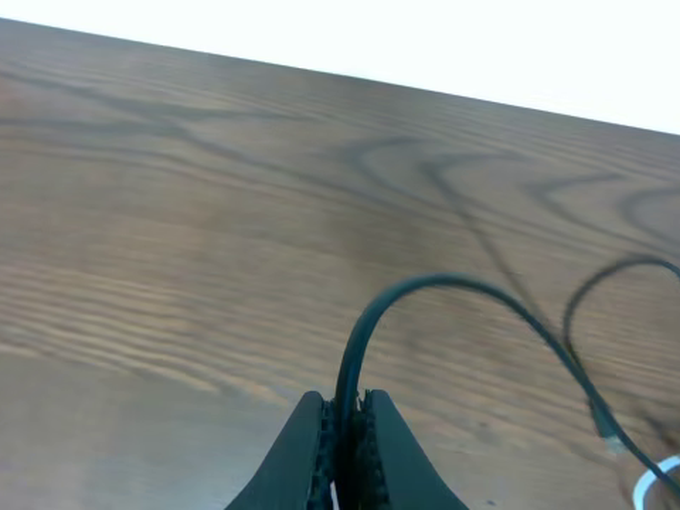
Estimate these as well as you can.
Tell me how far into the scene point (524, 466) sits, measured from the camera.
It's about 15.0 in away.
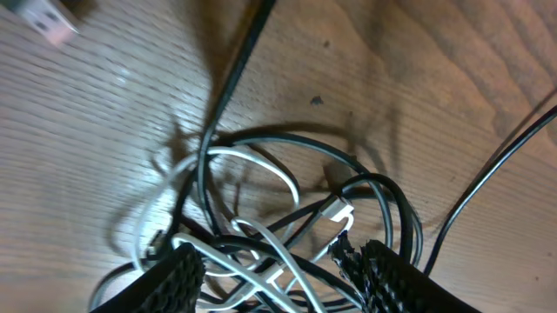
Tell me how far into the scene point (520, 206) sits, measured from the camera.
It's about 8.6 in away.
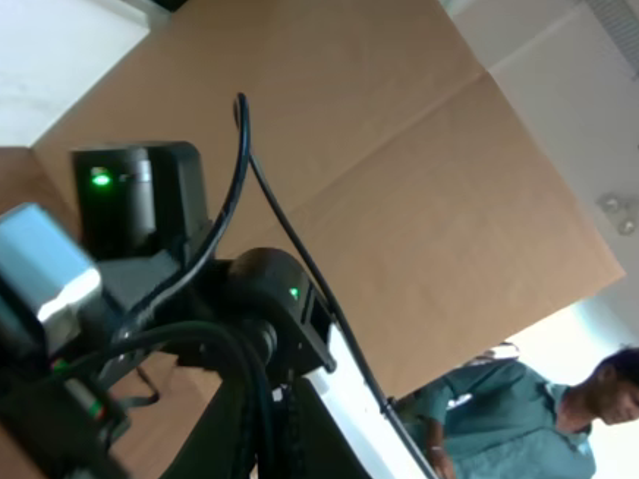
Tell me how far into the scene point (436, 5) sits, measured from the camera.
It's about 28.0 in away.
